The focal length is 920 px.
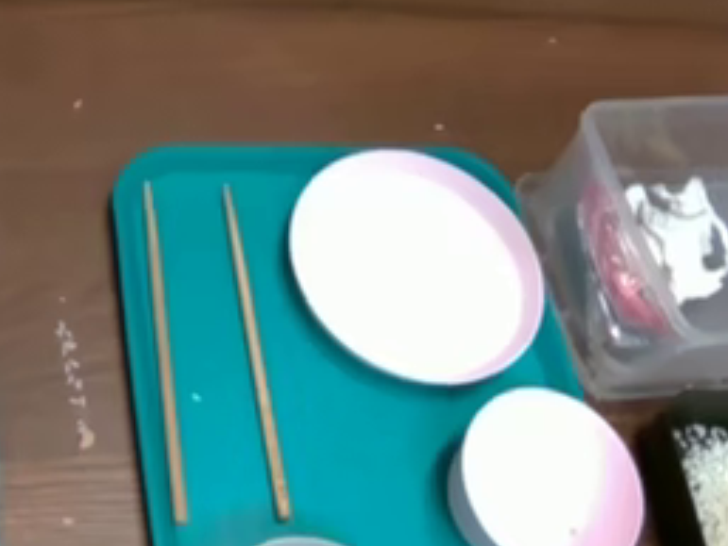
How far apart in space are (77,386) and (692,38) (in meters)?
0.667

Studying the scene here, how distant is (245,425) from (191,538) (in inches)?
3.17

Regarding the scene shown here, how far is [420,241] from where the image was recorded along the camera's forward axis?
2.218 feet

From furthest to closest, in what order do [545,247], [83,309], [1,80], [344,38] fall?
1. [344,38]
2. [545,247]
3. [1,80]
4. [83,309]

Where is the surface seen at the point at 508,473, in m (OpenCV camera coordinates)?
(0.089, 0.127, 0.588)

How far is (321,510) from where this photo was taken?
55.2 centimetres

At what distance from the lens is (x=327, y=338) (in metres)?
0.615

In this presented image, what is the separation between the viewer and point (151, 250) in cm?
59.9

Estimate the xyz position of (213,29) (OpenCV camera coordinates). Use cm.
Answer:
(-11.9, -19.0, 72.9)

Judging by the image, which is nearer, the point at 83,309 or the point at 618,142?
the point at 83,309

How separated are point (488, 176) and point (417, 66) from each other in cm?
12.3

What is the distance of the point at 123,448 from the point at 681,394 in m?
0.379

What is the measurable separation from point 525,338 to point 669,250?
0.145m

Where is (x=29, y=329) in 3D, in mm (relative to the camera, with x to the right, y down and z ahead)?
(-207, 34, 549)

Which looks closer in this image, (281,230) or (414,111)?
(281,230)

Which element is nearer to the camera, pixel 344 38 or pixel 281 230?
pixel 281 230

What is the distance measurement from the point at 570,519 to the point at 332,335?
186 millimetres

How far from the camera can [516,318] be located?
66.3 cm

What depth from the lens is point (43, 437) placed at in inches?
20.35

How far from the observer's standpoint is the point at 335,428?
0.583 m

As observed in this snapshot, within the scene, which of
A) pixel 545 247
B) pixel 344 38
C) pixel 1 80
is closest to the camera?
pixel 1 80

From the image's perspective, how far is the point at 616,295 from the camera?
63.4 cm

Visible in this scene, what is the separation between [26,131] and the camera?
623mm
